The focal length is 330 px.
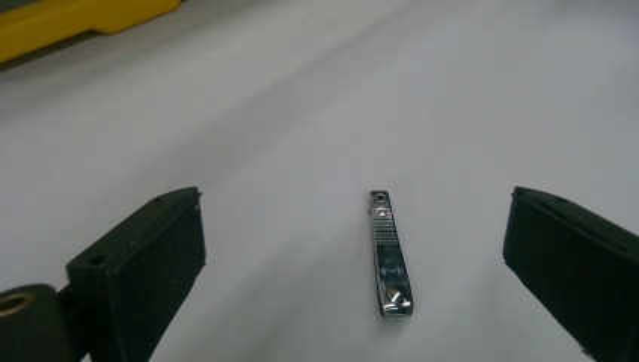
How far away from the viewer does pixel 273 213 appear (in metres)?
0.155

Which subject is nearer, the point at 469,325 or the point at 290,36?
the point at 469,325

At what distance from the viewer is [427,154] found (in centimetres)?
17.9

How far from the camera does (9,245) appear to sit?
13.9cm

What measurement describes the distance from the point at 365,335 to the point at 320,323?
0.73 inches

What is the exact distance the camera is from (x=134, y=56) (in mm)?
205

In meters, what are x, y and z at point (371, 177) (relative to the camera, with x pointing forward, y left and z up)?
(0.169, -0.027, 0.002)

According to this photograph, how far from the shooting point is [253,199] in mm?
158

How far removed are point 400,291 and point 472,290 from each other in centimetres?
3.8

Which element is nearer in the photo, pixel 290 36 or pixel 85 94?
pixel 85 94

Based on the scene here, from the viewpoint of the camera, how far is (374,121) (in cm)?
18.9

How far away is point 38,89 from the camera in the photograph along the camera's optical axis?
0.185 metres

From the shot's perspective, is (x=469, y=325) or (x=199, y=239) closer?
(x=199, y=239)

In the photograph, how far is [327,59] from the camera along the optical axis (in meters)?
0.216

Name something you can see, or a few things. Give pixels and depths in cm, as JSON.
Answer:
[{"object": "small chrome nail clipper", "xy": [391, 257], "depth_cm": 13.6}]

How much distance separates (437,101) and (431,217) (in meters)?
0.081

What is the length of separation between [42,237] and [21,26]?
0.405 ft

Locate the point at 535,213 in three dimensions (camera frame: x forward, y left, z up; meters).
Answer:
(0.081, -0.054, -0.008)
